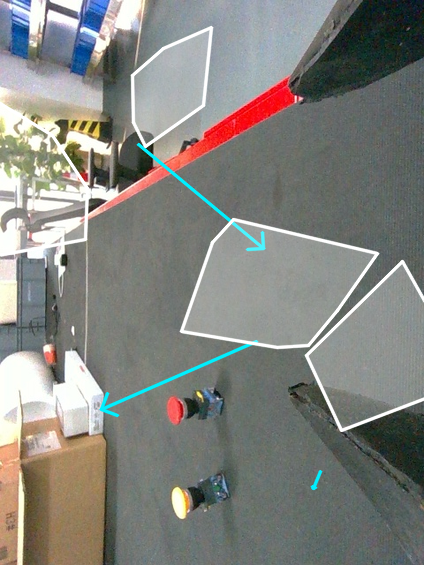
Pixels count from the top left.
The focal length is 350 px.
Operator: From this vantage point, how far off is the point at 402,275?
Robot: Close to 30.5 centimeters.
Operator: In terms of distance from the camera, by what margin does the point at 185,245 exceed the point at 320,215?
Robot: It's 29.3 centimeters deeper.
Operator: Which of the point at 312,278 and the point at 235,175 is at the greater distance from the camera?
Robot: The point at 235,175, by depth.
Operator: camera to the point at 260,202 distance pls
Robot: The camera is 47.2 centimeters from the point at 260,202.
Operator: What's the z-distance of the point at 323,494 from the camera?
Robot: The depth is 37.5 centimeters.
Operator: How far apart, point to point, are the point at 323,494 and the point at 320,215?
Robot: Approximately 29.7 centimeters.
